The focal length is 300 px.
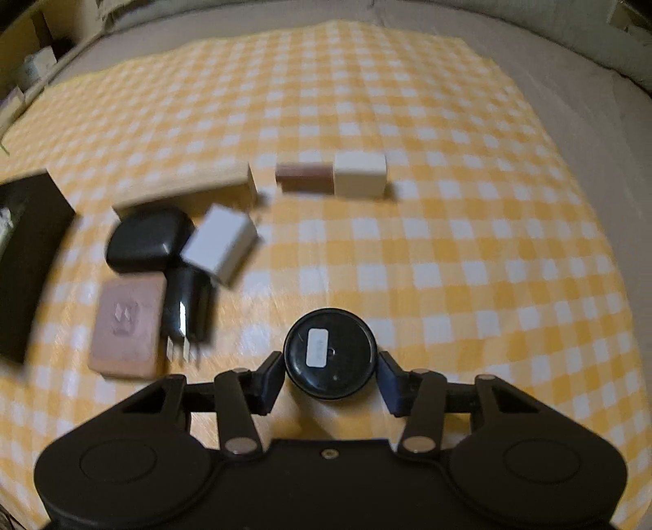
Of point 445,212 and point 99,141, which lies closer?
point 445,212

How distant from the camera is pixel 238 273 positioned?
8.17 inches

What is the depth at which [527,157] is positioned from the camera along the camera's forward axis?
269 millimetres

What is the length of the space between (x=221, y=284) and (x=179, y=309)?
3.6cm

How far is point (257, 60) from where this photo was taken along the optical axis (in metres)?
0.354

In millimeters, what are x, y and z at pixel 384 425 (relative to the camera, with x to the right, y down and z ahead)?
(31, 85, 164)

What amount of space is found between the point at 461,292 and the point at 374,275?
6.4cm

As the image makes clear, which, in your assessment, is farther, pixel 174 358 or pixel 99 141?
pixel 99 141

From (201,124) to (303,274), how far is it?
23.1cm

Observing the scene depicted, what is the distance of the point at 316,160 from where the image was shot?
0.254 meters

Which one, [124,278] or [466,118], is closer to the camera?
[124,278]

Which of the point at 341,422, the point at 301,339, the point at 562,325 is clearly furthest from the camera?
the point at 562,325

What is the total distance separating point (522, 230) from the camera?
226 mm

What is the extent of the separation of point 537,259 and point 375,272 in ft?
0.477

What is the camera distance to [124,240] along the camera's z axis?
193 millimetres

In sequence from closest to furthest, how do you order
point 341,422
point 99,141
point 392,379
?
point 392,379 → point 341,422 → point 99,141

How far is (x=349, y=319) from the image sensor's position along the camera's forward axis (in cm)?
14.1

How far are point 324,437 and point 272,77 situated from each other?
40.3 centimetres

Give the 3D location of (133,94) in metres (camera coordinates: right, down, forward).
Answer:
(-0.319, -0.299, 0.335)

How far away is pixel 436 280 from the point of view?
0.675ft

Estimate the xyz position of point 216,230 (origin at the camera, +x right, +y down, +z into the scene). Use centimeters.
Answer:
(-8.1, -3.6, 19.9)

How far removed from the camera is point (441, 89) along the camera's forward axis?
1.040 ft

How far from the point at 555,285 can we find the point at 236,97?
0.396m
